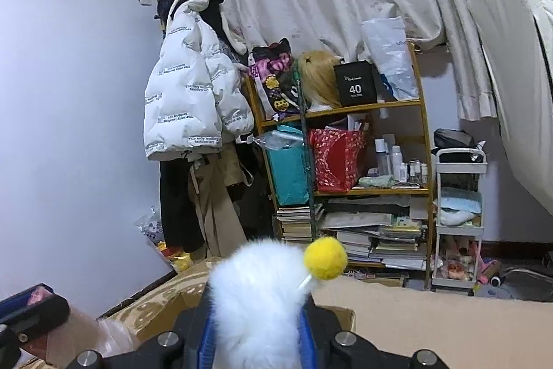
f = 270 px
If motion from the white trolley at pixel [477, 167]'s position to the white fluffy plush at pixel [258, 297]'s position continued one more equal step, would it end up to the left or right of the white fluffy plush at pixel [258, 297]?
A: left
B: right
A
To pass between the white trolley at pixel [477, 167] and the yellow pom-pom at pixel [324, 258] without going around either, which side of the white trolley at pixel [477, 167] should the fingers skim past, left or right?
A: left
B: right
A
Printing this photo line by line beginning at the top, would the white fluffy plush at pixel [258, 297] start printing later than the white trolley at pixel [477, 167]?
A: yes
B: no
A
